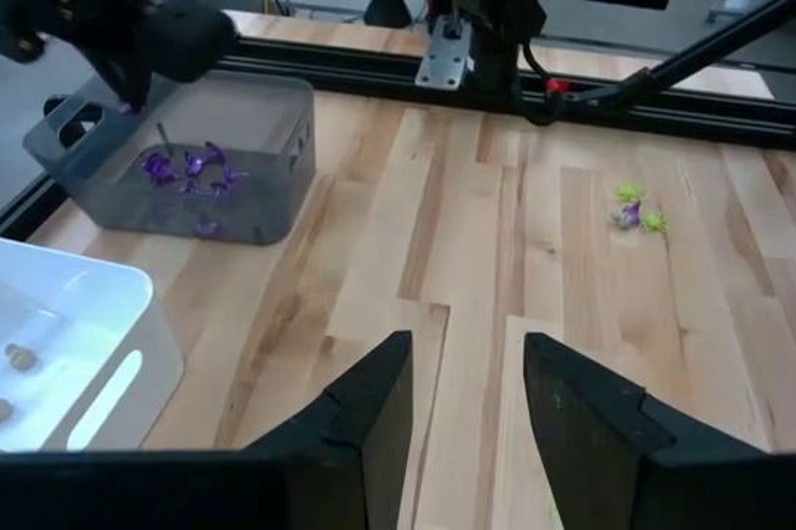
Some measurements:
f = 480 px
Moving the green spider seen at (x=631, y=192) over to the white bin seen at (x=47, y=301) requires a horizontal shift in the frame to the left.
Toward the green spider seen at (x=631, y=192), the white bin seen at (x=47, y=301) must move in the image in this vertical direction: up.
